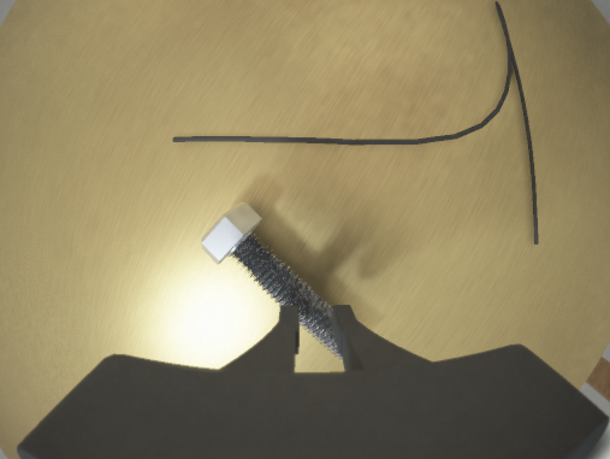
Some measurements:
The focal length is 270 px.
Check whether the spot at x=362, y=315 lies at a greater depth than the spot at x=51, y=399. Reply YES or NO.
=> NO
Check whether the bolt located at x=268, y=271 lies at a greater depth than the spot at x=372, y=301. Reply YES or NO.
=> NO
Estimate the camera's range to the spot at x=391, y=309. No need to be exact.
=> Around 16 centimetres
Not the pixel distance, the real one: how far is the spot at x=126, y=100 from the bolt located at x=268, y=271? No need to be exact.
=> Around 15 centimetres
What's the depth of the spot at x=359, y=146 in this frame? No need to be exact.
=> Around 15 centimetres
The spot at x=305, y=6 is how far from the camera? No need to be exact.
=> Around 14 centimetres
Please report the distance between the lens and the spot at x=126, y=100. No need to be exact.
=> Around 15 centimetres
Estimate the distance that separates the spot at x=51, y=399 and the spot at x=362, y=315. No need to be exact.
=> Around 40 centimetres
